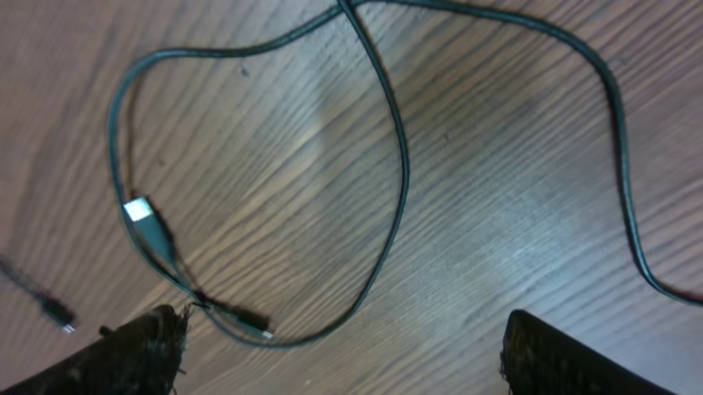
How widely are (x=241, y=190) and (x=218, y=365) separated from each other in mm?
168

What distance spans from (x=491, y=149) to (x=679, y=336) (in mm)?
182

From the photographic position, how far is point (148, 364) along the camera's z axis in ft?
0.26

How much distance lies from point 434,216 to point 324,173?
73 mm

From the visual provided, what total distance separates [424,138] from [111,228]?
0.23 metres

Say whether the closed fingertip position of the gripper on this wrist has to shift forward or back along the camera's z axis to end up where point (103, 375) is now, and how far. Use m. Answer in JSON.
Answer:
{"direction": "back", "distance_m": 0.029}

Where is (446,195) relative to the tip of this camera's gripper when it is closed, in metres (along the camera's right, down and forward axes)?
(0.059, -0.035, 0.119)

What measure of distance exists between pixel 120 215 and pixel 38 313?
0.14m

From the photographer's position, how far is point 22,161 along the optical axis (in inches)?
9.62

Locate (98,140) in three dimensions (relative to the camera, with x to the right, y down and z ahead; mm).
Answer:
(-163, -36, 230)

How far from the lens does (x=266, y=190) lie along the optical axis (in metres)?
0.23

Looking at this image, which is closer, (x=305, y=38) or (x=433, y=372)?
(x=305, y=38)

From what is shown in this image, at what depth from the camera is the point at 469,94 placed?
0.19 metres

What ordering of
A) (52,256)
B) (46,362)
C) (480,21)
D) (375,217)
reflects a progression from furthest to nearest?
1. (46,362)
2. (52,256)
3. (375,217)
4. (480,21)

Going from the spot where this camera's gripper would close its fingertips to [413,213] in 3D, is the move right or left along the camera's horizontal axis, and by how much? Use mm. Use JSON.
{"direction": "right", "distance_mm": 40}

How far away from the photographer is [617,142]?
18.9 centimetres

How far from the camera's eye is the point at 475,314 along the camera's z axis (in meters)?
0.24

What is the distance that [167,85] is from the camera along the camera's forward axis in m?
0.21

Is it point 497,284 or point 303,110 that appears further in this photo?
point 497,284

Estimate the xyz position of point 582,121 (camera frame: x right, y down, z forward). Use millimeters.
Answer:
(124, -40, 187)

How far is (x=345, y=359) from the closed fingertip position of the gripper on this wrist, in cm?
20.5

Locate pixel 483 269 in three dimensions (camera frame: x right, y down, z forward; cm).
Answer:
(8.8, 4.8, 23.0)

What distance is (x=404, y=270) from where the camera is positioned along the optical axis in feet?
0.78

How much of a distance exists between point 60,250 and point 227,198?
15.3cm

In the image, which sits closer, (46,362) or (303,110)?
(303,110)

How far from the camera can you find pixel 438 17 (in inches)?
6.98

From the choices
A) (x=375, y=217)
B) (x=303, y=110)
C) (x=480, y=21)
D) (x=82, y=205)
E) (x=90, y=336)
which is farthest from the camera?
(x=90, y=336)
